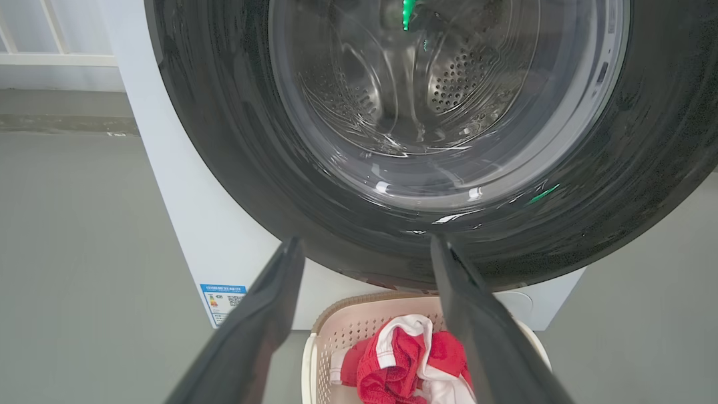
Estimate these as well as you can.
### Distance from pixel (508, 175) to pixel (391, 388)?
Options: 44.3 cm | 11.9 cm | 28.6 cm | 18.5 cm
28.6 cm

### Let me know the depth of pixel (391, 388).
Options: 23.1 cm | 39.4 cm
39.4 cm

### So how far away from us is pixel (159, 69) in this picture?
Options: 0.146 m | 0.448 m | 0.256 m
0.256 m

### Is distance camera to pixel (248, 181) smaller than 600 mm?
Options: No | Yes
Yes

